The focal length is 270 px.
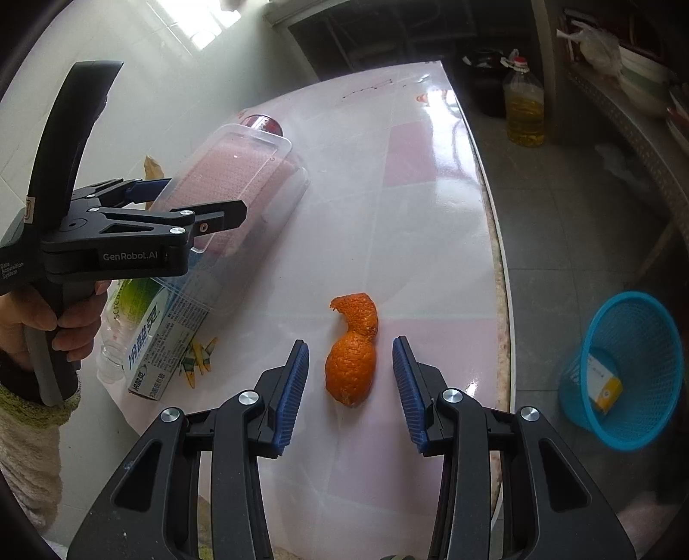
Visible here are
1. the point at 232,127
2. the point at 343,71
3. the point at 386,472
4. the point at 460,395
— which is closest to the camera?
the point at 460,395

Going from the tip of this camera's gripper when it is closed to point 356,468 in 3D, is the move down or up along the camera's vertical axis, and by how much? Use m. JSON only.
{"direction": "down", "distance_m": 0.052}

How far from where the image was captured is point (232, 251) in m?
0.19

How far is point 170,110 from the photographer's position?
446 mm

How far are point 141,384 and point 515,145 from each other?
1.14 meters

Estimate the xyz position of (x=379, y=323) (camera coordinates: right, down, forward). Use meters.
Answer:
(0.015, 0.022, 0.137)

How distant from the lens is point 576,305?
1.466 feet

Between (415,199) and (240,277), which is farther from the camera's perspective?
(240,277)

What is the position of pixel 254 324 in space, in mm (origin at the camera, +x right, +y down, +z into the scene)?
(-68, 29, 175)

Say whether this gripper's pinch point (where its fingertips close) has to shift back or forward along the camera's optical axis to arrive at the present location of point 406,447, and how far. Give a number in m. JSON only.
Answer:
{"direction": "back", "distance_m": 0.027}

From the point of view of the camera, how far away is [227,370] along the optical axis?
16.6 centimetres

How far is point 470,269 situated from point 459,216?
0.122 ft

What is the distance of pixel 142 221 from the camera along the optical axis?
4.15 inches

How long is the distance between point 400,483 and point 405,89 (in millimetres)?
383

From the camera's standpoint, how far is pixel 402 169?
0.616 ft

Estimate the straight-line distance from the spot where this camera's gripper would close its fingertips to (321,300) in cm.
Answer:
4.5

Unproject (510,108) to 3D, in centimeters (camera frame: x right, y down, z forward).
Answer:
(56.6, -62.0, 66.1)

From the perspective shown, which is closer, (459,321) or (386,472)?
(386,472)

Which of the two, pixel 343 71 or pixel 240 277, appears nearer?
pixel 240 277

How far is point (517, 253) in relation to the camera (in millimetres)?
574

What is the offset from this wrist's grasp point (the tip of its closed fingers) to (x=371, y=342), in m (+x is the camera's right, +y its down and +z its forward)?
(0.009, -0.006, 0.003)

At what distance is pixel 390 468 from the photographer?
9.9cm

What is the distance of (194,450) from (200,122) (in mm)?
774

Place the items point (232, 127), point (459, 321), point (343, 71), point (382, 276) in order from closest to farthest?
point (459, 321) → point (382, 276) → point (232, 127) → point (343, 71)

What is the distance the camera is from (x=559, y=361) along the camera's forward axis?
16.38 inches

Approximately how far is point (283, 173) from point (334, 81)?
366 mm
